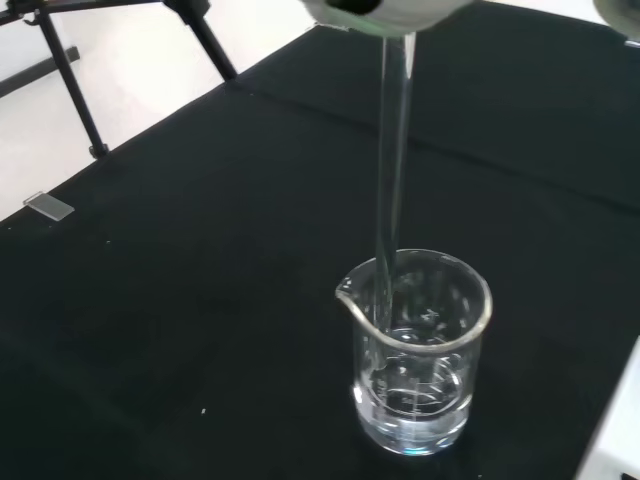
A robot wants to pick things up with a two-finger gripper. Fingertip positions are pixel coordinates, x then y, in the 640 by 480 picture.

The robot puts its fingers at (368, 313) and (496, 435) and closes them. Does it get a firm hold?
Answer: No

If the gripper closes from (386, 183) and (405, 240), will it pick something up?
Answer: No

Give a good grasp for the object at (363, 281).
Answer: [[366, 220], [510, 317]]

